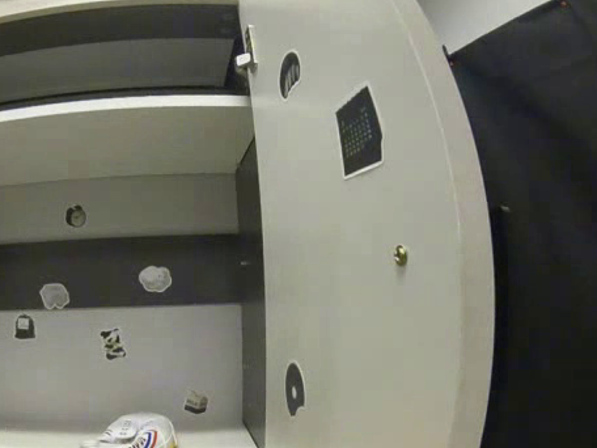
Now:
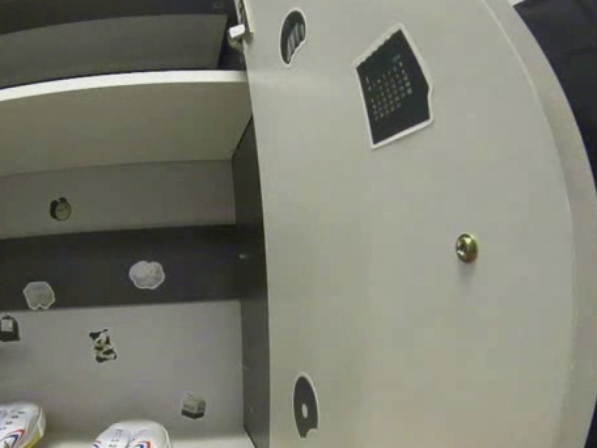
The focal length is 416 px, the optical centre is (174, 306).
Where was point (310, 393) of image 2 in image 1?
[299, 378]
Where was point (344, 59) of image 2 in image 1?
[327, 104]
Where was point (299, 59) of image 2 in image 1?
[294, 95]
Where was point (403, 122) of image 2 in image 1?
[365, 160]
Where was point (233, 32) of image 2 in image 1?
[239, 60]
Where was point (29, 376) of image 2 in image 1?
[43, 371]
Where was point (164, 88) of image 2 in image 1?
[176, 111]
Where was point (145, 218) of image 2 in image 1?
[155, 226]
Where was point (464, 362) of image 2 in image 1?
[401, 338]
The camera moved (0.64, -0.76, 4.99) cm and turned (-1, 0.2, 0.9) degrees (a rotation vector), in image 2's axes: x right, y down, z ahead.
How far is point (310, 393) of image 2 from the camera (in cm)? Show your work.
Match in image 1: (299, 378)
Lens distortion: too large to triangulate
Estimated depth ≈ 22.9 cm
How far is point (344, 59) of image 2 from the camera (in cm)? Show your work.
Match in image 1: (327, 104)
Lens distortion: too large to triangulate
Estimated depth ≈ 14.2 cm
